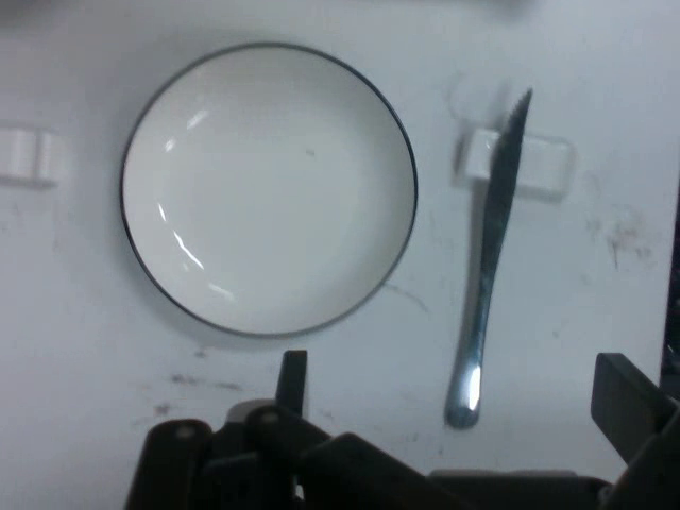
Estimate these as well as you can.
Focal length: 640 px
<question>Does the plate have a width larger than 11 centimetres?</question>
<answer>yes</answer>
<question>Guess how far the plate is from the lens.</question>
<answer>41.3 centimetres</answer>
